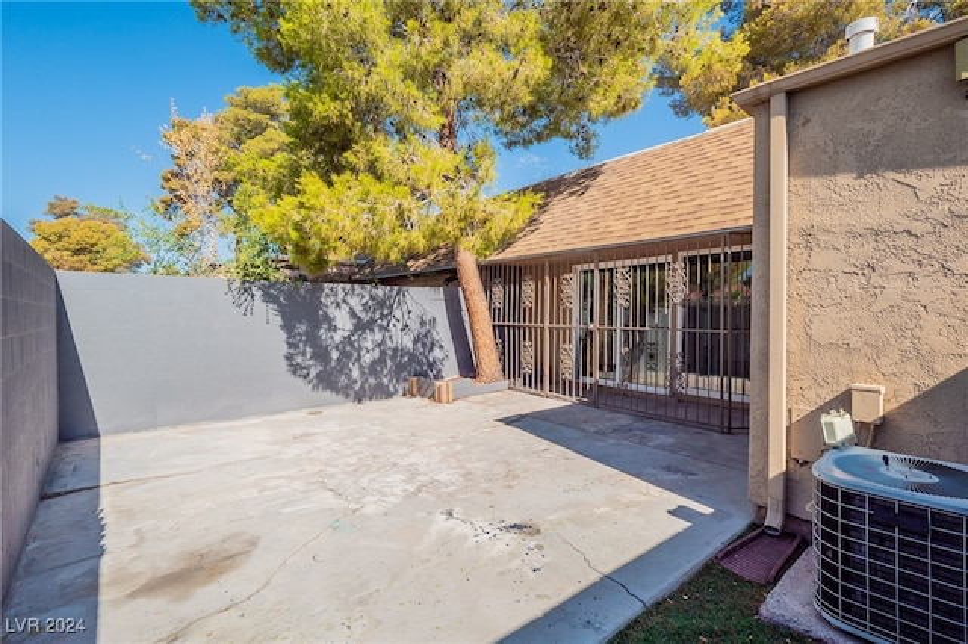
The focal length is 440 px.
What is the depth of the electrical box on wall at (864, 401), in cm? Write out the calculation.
Opposite edges: (867, 384), (867, 424)
True span ~ 25.2 cm
Span in the image = 424 - 384 = 40 px
Distance = focal length * true span / span in the image = 440 * 25.2 / 40 = 277.2 cm
